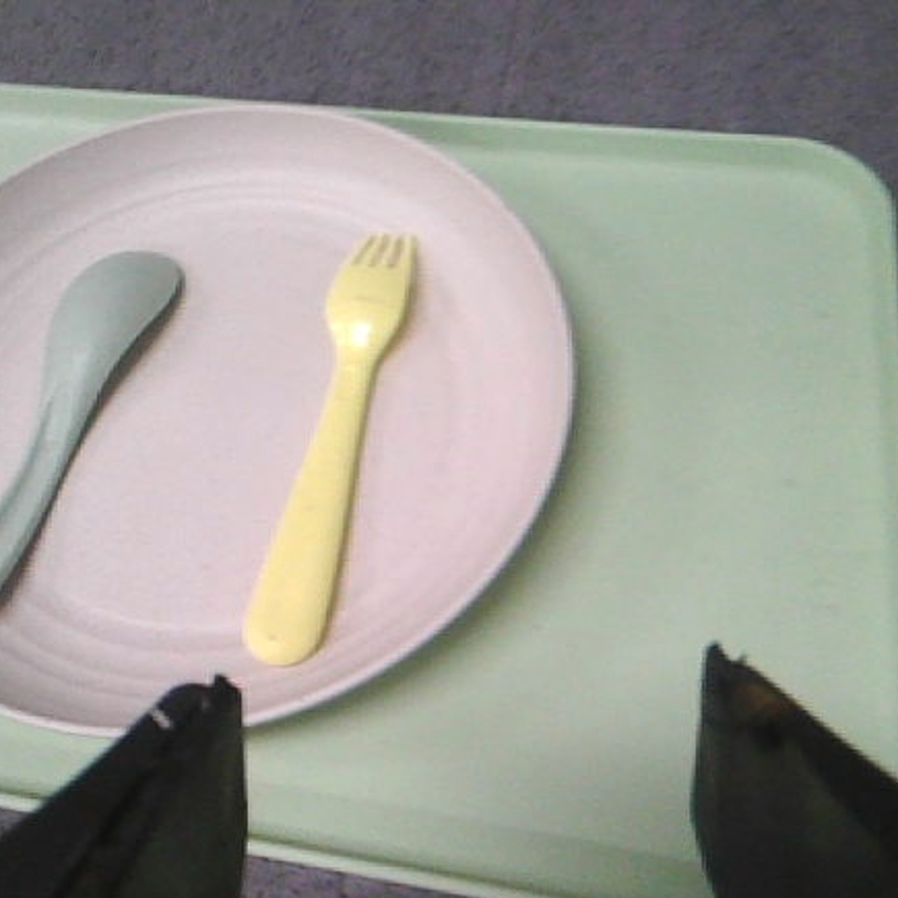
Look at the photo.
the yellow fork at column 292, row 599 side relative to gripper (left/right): left
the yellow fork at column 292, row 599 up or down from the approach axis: down
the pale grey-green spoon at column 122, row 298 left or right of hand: left
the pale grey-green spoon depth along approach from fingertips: 24cm
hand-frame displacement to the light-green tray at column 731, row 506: 8cm right, then 5cm down, then 18cm forward
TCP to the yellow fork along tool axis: 16cm
